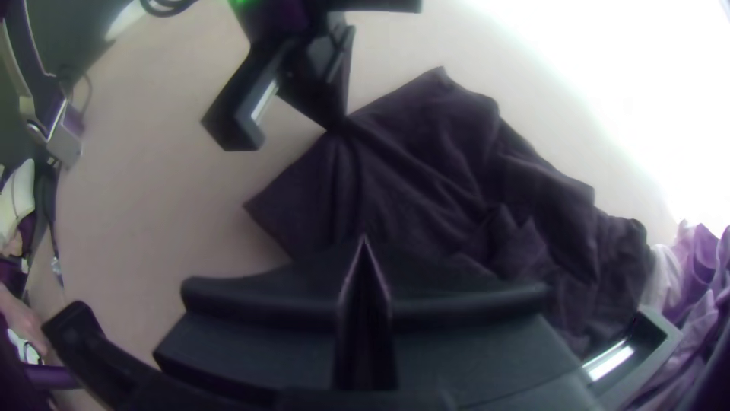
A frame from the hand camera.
Question: Find the depth of the spot at pixel x=280, y=69.
Answer: 0.118m

Question: Which is nearest the camera out of the spot at pixel x=306, y=73 and the spot at pixel x=328, y=94?
Answer: the spot at pixel x=306, y=73

Question: Let me know the depth of the spot at pixel x=312, y=61.
Answer: 0.128m

Question: How much distance lies between the spot at pixel x=550, y=64 and the spot at pixel x=280, y=27, point to point?
Answer: 0.330m

